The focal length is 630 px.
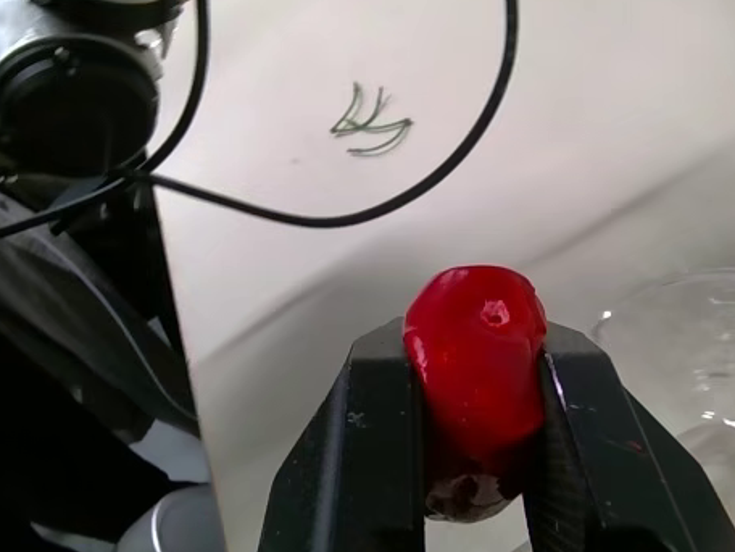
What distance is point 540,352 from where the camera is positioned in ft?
0.246

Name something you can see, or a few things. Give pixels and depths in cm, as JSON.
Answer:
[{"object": "single red cherry", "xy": [476, 352], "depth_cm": 7.3}]

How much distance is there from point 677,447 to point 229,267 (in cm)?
34.4

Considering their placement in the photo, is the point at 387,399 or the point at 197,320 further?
the point at 197,320

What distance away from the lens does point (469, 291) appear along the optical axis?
0.078 metres

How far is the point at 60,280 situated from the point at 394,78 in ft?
1.985

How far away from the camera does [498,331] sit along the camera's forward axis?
0.244 feet

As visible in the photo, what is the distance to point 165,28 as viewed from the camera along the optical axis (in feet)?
0.846

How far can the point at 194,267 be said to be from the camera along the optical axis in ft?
1.321

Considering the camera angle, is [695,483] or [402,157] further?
[402,157]

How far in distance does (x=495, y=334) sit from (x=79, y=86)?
0.715 ft

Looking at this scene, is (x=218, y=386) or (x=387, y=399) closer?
(x=387, y=399)

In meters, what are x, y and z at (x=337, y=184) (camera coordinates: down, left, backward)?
(-0.055, 0.017, -0.383)

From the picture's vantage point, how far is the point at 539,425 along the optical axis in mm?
70

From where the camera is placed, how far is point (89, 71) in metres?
0.237

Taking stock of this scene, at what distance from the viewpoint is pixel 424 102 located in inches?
15.48

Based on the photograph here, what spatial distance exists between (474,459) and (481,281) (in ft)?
0.072

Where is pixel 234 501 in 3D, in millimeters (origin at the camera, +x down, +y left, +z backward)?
(102, 60, -287)
